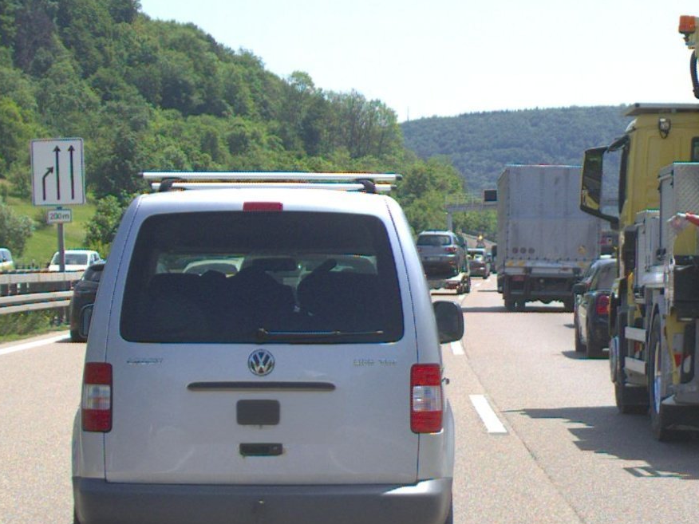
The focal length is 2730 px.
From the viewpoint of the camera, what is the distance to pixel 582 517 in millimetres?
15648

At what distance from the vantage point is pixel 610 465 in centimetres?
1939

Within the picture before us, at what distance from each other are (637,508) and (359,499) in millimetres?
4777

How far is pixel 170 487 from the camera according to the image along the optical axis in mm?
11644

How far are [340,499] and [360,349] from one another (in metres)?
0.64

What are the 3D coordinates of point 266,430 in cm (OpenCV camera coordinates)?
(-36, 71, 1163)

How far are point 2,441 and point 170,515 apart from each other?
10.5 m

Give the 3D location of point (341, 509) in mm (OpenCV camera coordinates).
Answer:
(-36, 1043, 11584)

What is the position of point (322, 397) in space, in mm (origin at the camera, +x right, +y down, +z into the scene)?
(-113, 571, 11606)

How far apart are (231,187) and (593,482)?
537 centimetres

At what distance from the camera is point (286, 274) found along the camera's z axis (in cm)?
1170

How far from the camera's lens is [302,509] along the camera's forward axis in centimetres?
1155

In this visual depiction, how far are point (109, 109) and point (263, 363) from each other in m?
54.1

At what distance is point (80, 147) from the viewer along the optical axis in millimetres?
65272

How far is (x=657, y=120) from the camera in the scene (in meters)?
26.0

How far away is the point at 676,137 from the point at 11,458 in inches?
322

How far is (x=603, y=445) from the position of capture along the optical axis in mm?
21120

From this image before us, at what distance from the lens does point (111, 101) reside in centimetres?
6526
